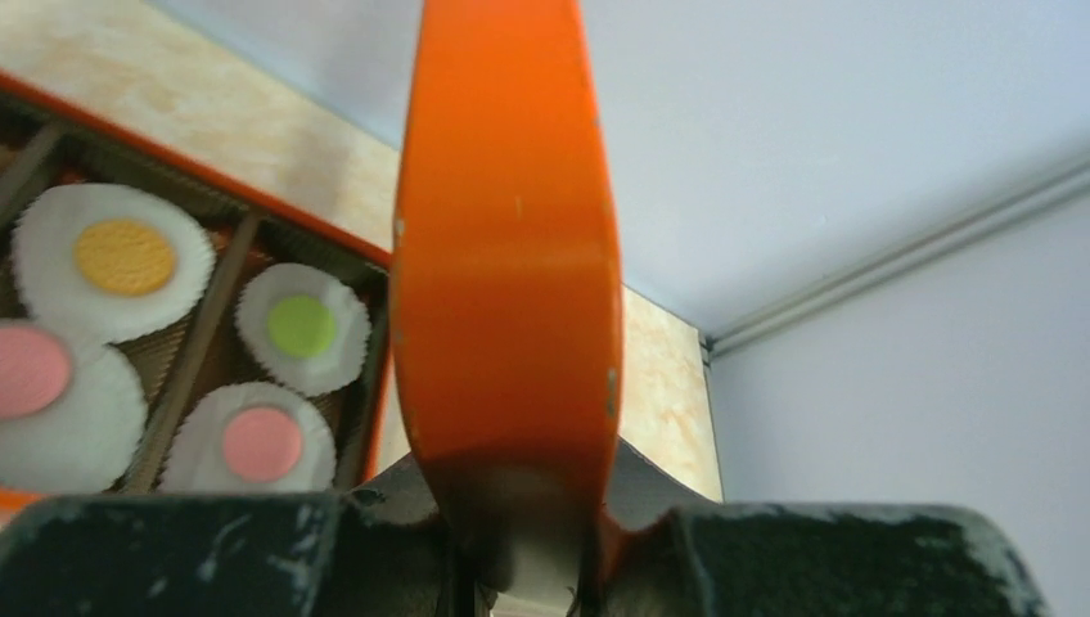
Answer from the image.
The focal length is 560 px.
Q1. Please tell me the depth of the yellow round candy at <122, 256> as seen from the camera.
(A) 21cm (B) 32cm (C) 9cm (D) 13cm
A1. B

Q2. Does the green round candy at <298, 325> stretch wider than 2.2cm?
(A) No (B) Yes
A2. B

